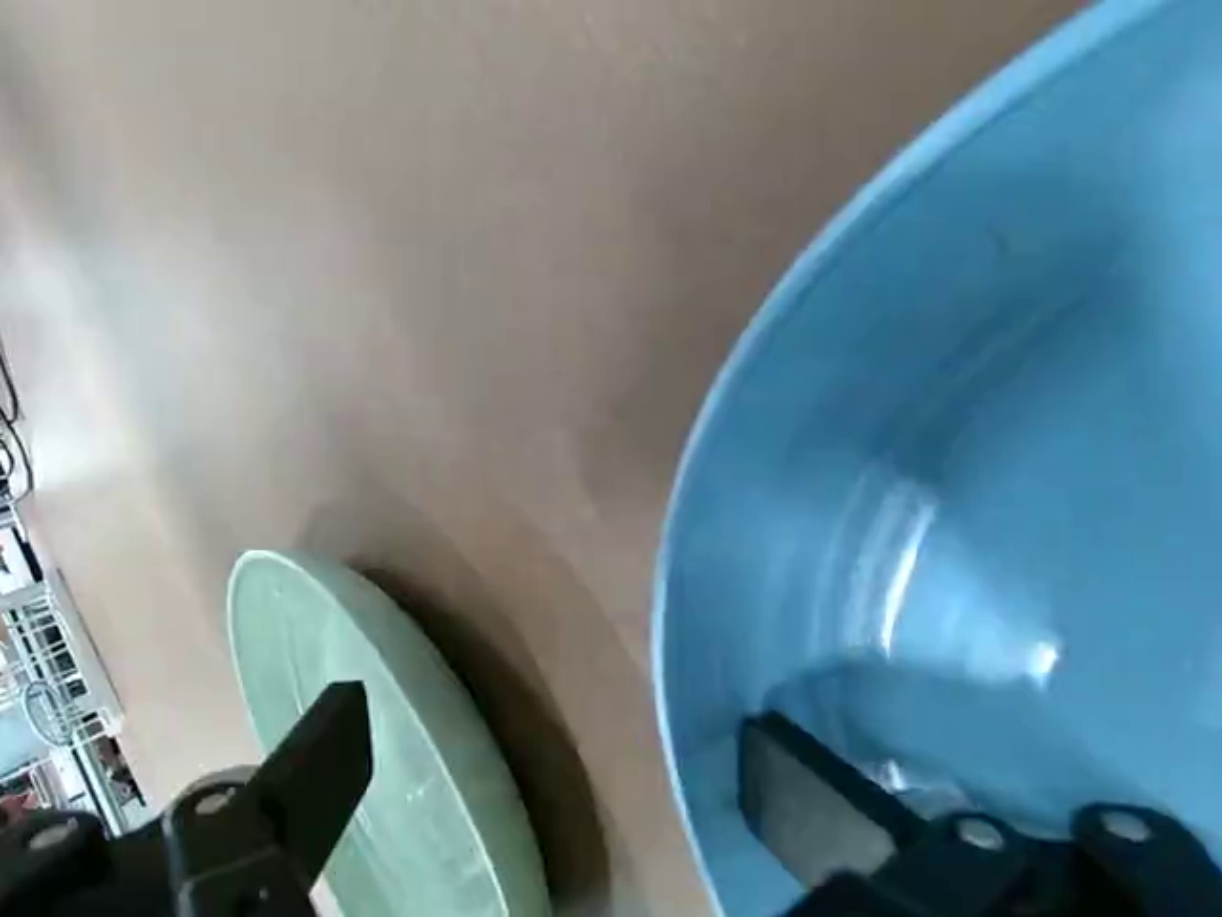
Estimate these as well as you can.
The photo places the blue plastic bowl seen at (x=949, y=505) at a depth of 11.2 centimetres.
